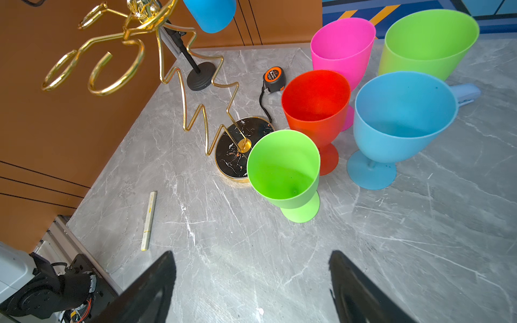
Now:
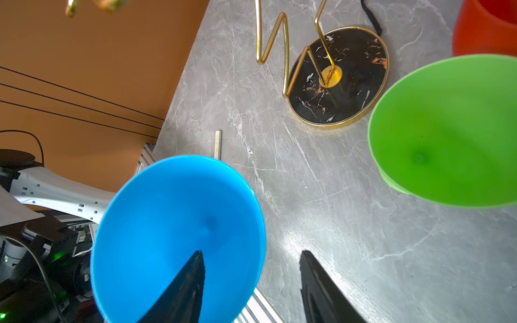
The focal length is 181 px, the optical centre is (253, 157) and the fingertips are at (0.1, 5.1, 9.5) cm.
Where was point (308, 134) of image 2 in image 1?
[232, 187]
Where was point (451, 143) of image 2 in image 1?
[303, 179]
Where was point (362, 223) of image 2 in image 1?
[274, 254]
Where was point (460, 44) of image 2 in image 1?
[291, 127]
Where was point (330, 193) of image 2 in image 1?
[250, 233]
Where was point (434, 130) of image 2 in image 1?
[293, 173]
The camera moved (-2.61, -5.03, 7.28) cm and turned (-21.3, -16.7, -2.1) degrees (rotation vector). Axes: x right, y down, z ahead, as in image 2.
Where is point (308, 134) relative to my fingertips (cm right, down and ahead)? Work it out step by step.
Same point in image 1: (232, 187)
Lens distortion: small
Corrected for the turn = (232, 187) rotated by (21.3, 16.7, 2.1) degrees = (286, 119)
Shift in x = 286 - 308 = -22 px
Pixels from centre = 286 - 253 = 33 px
Depth = (focal length * move right - pixels from centre * move ahead) / shift = (181 * (-2.61) - 33 * 7.28) / (-22) = (-472.41 - 240.24) / (-22) = -712.65 / (-22) = 32.4 cm
Right of the camera ≈ 10.0 cm
Down from the camera ≈ -3.9 cm
Offset = (right, down, depth) - fingertips = (10.0, -3.9, 32.4) - (0.1, 5.1, 9.5) = (9.9, -9.0, 22.9) cm
Between the fingers? no
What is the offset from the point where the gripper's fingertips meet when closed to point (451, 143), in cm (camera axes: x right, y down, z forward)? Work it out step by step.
Same point in image 1: (303, 179)
Lens distortion: small
Corrected for the turn = (303, 179) rotated by (21.3, 16.7, 2.1) degrees = (370, 112)
Shift in x = 370 - 451 = -81 px
Pixels from centre = 370 - 253 = 117 px
Depth = (focal length * move right - pixels from centre * move ahead) / shift = (181 * (-2.61) - 117 * 7.28) / (-81) = (-472.41 - 851.76) / (-81) = -1324.17 / (-81) = 16.3 cm
Right of the camera = (x - centre x) * depth / focal length = (451 - 253) * 16.3 / 181 = 17.8 cm
Down from the camera = (y - centre y) * depth / focal length = (143 - 157) * 16.3 / 181 = -1.3 cm
Offset = (right, down, depth) - fingertips = (17.8, -1.3, 16.3) - (0.1, 5.1, 9.5) = (17.7, -6.4, 6.8) cm
Between the fingers? no
